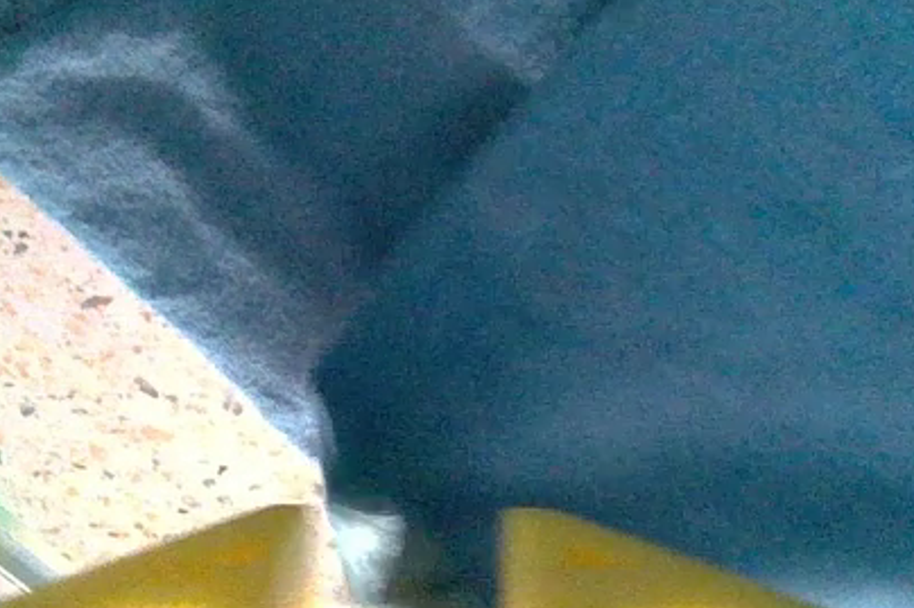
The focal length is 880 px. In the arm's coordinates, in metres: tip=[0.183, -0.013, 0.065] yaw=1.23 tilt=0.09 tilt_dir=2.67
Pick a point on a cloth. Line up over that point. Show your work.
Cloth: at (593, 111)
Spot straight below the gripper: (406, 380)
Gap right in the picture ≈ 0.025 m
Gap up in the picture ≈ 0.037 m
Picture right, in the arm's axes = (cos(yaw), sin(yaw)) = (cos(1.23), sin(1.23)) = (0.334, 0.942)
Picture up, in the arm's axes = (-sin(yaw), cos(yaw)) = (-0.942, 0.334)
Move = gap right × picture right + gap up × picture up = 0.025 × (0.334, 0.942) + 0.037 × (-0.942, 0.334) = (-0.027, 0.036) m
Goal = tip + move = (0.183, -0.013) + (-0.027, 0.036) = (0.156, 0.023) m
Distance to move = √((-0.027)² + 0.036²) = 0.045 m
Lined up before the move (within 0.02 m)? 0.045 ≥ 0.02, so no
